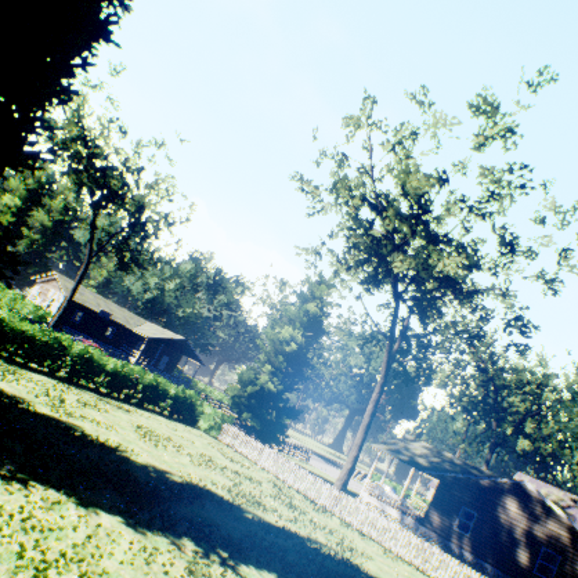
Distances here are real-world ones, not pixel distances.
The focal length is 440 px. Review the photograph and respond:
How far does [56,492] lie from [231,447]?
21276 millimetres

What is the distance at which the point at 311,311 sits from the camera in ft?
125

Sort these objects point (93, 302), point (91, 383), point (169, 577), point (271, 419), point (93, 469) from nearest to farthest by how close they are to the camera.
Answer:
point (169, 577) < point (93, 469) < point (91, 383) < point (271, 419) < point (93, 302)

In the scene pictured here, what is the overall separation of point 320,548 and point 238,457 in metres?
13.0

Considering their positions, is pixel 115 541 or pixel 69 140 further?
pixel 69 140

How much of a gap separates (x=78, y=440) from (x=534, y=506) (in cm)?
2617

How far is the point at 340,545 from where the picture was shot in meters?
17.2

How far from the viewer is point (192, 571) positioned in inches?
348

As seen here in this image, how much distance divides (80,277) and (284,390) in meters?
22.7

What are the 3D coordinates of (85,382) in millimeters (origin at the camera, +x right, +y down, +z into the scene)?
(-12292, 5772, 26740)

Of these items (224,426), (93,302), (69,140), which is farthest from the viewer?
(93,302)

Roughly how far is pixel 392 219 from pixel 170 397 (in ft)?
62.1

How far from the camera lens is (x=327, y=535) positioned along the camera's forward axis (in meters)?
17.7

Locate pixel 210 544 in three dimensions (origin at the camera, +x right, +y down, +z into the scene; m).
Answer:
(-2.05, 6.72, 10.98)

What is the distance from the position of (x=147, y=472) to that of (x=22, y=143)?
436 inches

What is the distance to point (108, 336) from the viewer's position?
66235 millimetres

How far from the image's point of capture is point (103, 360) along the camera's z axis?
86.5ft

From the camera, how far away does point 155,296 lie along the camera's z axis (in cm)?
8049

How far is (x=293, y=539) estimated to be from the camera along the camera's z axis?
14860 mm

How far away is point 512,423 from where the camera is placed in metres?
44.2

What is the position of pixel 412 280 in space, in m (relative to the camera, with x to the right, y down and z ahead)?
(7.44, -0.41, 26.45)

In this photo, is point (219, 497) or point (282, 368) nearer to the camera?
point (219, 497)

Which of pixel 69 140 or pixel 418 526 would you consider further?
pixel 69 140
